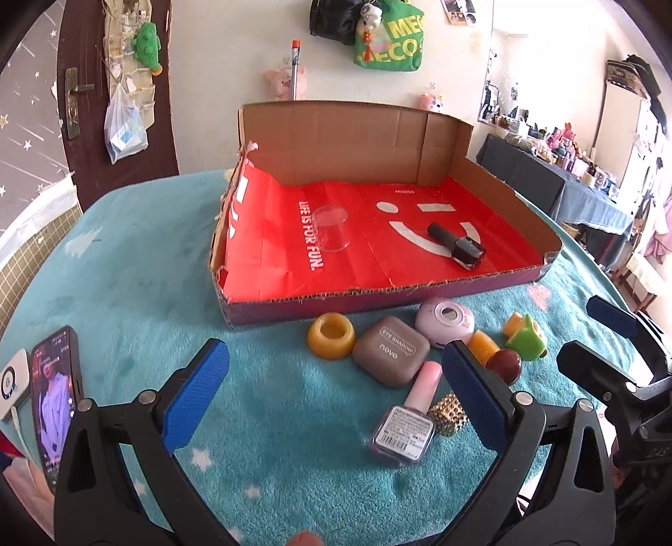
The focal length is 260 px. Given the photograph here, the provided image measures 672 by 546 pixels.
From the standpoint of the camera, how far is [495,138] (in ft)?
3.76

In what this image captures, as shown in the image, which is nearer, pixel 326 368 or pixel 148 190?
pixel 326 368

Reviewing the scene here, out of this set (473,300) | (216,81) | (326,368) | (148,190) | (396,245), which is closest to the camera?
(326,368)

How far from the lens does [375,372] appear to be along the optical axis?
0.17 metres

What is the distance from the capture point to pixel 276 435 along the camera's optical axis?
13.6 cm

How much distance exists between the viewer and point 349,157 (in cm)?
37.8

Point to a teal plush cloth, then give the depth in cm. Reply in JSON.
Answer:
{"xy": [126, 294], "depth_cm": 20.6}

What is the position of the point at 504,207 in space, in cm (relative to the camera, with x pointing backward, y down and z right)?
(-30.4, -8.7, 24.3)

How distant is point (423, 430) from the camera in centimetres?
12.8

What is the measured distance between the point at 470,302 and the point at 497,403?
0.629 ft

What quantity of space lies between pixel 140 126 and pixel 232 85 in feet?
1.81

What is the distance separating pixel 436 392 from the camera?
0.16 metres

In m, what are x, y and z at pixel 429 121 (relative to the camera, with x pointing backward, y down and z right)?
(-0.351, -0.238, 0.155)

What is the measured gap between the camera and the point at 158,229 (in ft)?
0.96

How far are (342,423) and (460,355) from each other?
0.313ft

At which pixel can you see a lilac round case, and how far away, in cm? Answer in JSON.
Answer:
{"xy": [445, 321], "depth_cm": 18.7}

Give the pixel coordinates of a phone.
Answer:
(55, 399)

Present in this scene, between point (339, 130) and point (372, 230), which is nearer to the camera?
point (372, 230)

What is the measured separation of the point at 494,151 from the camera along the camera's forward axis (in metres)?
1.18

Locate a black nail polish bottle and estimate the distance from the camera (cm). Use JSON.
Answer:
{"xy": [458, 246], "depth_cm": 26.8}

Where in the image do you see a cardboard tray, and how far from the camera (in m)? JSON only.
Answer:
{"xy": [483, 281], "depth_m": 0.212}

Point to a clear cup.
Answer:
(331, 229)

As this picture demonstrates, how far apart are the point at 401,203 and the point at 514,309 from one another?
226 mm
